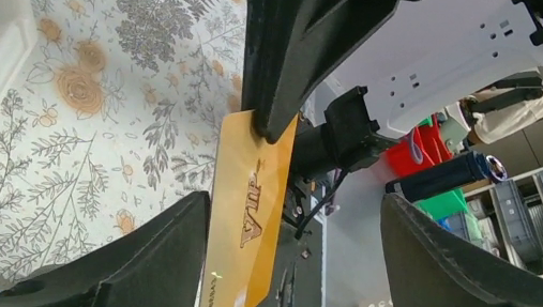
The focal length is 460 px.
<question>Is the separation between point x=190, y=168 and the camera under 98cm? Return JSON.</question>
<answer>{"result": true}</answer>
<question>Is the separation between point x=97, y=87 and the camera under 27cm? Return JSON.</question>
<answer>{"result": false}</answer>
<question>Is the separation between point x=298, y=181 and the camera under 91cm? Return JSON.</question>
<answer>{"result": true}</answer>
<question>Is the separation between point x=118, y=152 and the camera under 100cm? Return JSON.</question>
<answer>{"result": true}</answer>
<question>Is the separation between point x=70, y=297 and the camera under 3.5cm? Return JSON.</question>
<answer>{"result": false}</answer>
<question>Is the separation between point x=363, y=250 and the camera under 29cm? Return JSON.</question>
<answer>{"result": false}</answer>
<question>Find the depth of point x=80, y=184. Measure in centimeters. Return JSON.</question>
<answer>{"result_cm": 36.2}</answer>
